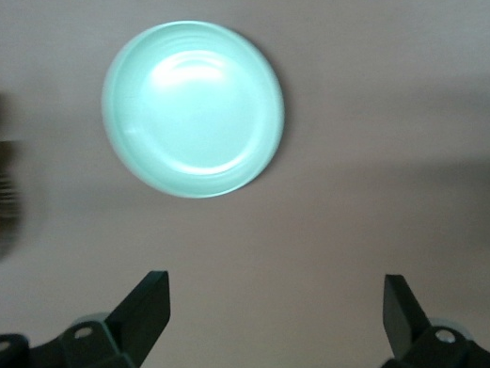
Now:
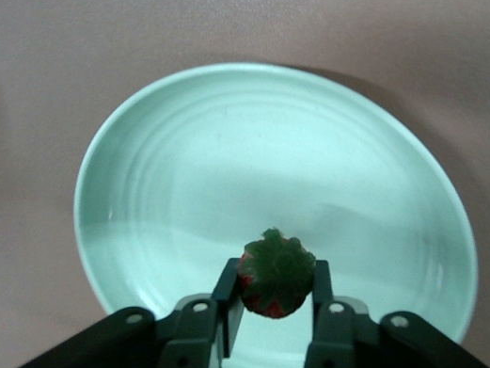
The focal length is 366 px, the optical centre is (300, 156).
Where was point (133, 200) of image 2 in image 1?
[131, 104]
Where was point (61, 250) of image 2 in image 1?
[96, 156]
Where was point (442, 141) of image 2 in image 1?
[254, 40]
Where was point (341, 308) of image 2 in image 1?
on the gripper
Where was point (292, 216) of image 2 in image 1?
[204, 90]
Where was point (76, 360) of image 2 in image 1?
on the gripper
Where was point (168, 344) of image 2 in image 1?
on the gripper
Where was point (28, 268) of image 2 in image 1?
[78, 175]
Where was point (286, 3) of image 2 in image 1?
[178, 1]
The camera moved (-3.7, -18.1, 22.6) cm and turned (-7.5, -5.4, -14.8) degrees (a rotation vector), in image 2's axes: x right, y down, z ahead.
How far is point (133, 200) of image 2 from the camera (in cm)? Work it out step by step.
Same point in image 1: (131, 104)
Lens distortion: small
With the camera's turn undone = (131, 104) rotated by (7.5, 5.4, 14.8) degrees = (191, 20)
Disparity in y = 20 - 200 = -180 px
Pixels from centre = 20 - 156 = -136 px
Depth = (focal length * move down - pixels from centre * move ahead) / disparity = (366 * (-18.1) - (-136) * 22.6) / (-180) = (-6624.6 - (-3073.6)) / (-180) = -3551 / (-180) = 19.7 cm
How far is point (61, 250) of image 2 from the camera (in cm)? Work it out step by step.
Same point in image 1: (96, 156)
Lens distortion: small
With the camera's turn undone = (96, 156) rotated by (7.5, 5.4, 14.8) degrees = (148, 63)
Disparity in y = 63 - 250 = -187 px
Pixels from centre = 63 - 156 = -93 px
Depth = (focal length * move down - pixels from centre * move ahead) / disparity = (366 * (-18.1) - (-93) * 22.6) / (-187) = (-6624.6 - (-2101.8)) / (-187) = -4522.8 / (-187) = 24.2 cm
